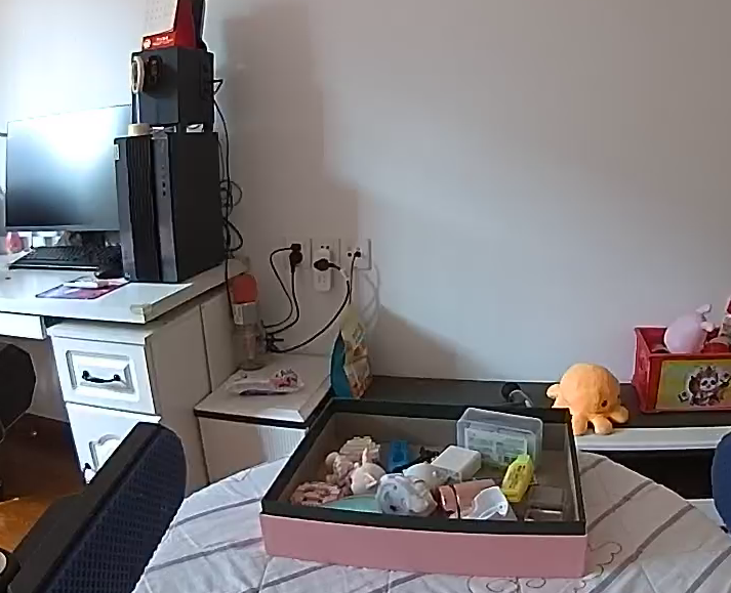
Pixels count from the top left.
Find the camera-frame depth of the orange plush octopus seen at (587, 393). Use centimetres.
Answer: 139.8 centimetres
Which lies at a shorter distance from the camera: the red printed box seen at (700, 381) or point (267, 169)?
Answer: the red printed box seen at (700, 381)
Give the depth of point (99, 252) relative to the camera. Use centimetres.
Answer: 180.4 centimetres
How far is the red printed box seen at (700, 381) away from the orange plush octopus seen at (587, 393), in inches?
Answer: 12.3 inches
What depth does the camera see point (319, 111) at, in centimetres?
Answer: 170.2 centimetres
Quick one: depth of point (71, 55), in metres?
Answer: 1.869 metres
